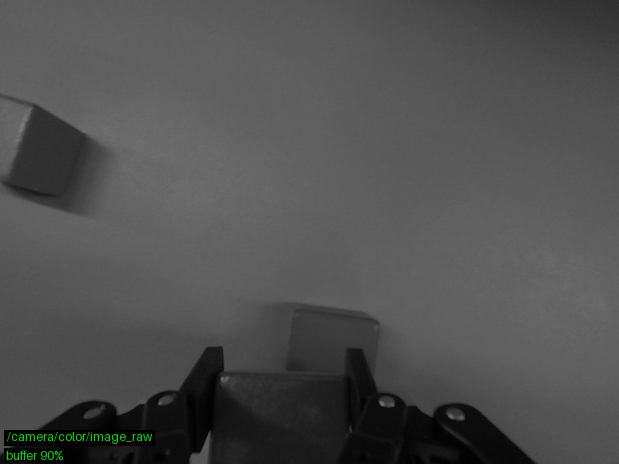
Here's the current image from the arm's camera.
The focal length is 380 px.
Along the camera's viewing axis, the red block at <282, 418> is 13.6 centimetres out.
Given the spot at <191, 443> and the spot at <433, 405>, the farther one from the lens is the spot at <433, 405>.
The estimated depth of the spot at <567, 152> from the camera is 27.1 centimetres.
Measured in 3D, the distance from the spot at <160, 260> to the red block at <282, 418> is 16.1 centimetres.
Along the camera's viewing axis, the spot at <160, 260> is 25.8 centimetres out.
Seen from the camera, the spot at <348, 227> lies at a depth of 26.2 centimetres.
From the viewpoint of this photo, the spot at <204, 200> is 26.3 centimetres away.
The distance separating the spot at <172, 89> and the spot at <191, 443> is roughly 23.9 centimetres.
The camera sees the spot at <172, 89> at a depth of 27.1 centimetres.
